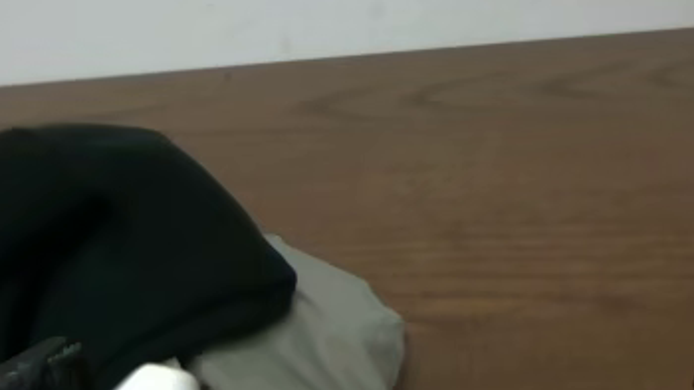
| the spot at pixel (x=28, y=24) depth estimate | 59.5 cm |
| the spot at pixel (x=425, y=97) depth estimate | 52.6 cm |
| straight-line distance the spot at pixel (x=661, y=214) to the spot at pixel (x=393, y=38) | 31.4 cm |
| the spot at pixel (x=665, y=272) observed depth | 33.8 cm |
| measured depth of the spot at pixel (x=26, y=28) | 59.7 cm |
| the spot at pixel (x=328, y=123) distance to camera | 50.6 cm |
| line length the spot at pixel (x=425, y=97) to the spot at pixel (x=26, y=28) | 37.0 cm |
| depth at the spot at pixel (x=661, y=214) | 37.6 cm |
